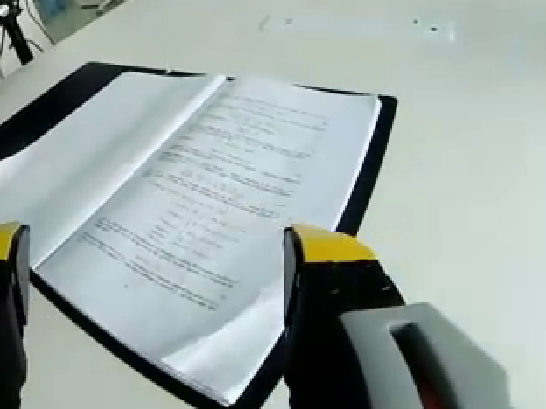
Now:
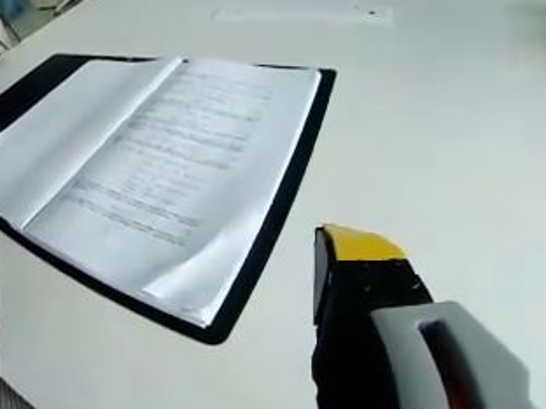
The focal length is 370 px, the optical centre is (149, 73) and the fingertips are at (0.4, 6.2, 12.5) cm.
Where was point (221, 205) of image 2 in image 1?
[262, 263]
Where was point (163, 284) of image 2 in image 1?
[187, 355]
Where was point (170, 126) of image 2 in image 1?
[209, 161]
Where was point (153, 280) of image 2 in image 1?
[176, 350]
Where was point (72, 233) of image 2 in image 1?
[89, 283]
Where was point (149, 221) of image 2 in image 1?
[177, 277]
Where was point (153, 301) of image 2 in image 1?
[174, 373]
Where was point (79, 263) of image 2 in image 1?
[95, 319]
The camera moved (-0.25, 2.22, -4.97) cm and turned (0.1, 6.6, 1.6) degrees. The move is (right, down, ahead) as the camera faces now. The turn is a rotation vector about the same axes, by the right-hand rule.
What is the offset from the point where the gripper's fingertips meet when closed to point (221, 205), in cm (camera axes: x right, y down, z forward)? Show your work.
Same point in image 1: (262, 263)
Lens distortion: too large to triangulate
Depth by eye: about 26.8 cm
Right of the camera: about 5.6 cm
Down from the camera: about 10.1 cm
From the fingertips = (right, down, depth) - fingertips = (5.6, 10.1, 26.8) - (0.4, 6.2, 12.5) = (5.2, 3.9, 14.3) cm
Would closing now pinch that exact spot? no
